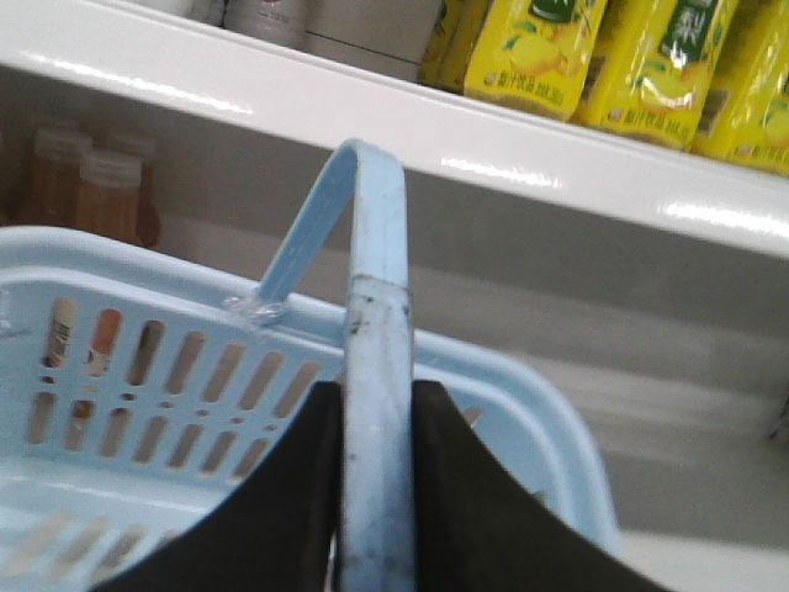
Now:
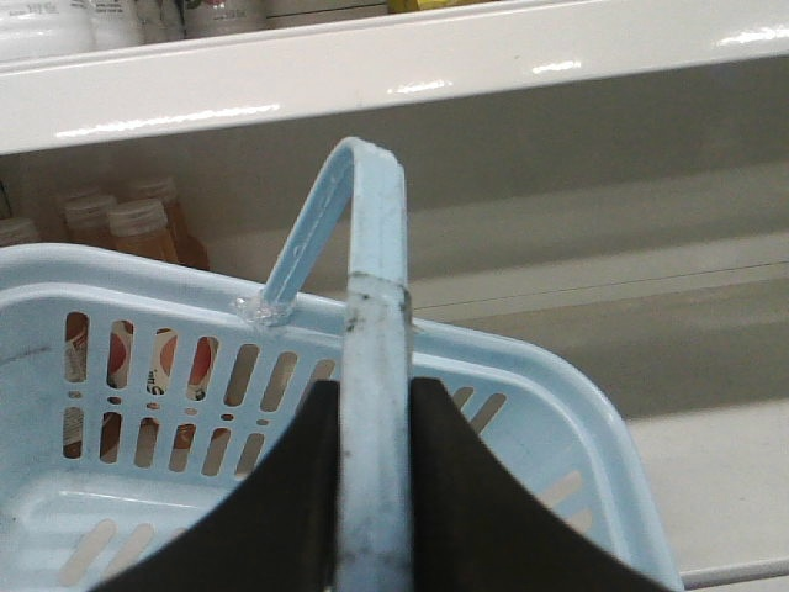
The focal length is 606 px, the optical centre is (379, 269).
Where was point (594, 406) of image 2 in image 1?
hidden
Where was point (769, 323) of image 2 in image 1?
[644, 462]
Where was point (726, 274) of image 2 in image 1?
[619, 405]
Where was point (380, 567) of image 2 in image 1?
moved
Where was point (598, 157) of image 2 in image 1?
[547, 264]
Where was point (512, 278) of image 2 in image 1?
hidden
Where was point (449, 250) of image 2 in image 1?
hidden
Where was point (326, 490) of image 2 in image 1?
on the gripper
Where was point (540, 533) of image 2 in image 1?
on the gripper
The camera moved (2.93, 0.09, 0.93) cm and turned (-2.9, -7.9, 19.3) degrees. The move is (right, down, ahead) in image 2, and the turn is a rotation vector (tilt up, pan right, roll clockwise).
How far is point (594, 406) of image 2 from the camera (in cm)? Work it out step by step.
Match in image 1: hidden, so can't triangulate
Depth by eye ≈ 27.0 cm
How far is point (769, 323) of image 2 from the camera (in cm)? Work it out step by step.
Match in image 1: (644, 462)
Lens distortion: small
Without the rotation = (644, 462) rotated by (2.9, 7.9, -19.3) degrees = (794, 324)
Parallax in x = 794 - 769 = 25 px
Pixels from centre = 794 - 379 = 415 px
Depth = (focal length × move right - pixels from centre × move ahead) / parallax = (606 × 2.93 - 415 × 0.93) / 25 = (1775.58 - 385.95) / 25 = 1389.63 / 25 = 55.6 cm
